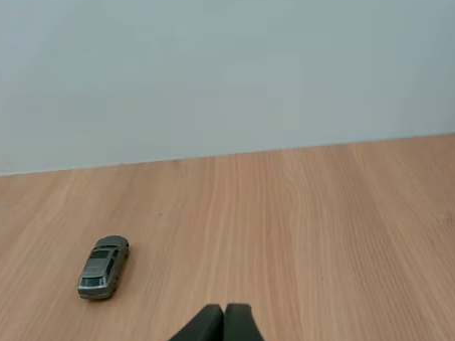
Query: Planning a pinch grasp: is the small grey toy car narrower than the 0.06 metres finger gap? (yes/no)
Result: yes
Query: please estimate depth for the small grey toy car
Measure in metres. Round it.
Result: 0.29
